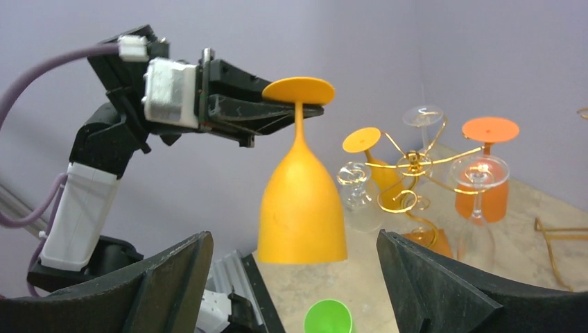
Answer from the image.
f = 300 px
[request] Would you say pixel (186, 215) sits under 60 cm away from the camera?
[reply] nope
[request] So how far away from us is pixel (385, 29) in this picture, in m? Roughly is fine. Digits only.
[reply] 0.80
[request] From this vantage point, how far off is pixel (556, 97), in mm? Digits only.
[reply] 602
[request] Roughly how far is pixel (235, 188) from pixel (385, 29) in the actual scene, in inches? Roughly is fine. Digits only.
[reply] 23
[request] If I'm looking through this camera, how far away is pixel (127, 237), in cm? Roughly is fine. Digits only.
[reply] 76
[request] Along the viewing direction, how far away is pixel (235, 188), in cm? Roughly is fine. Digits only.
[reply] 83
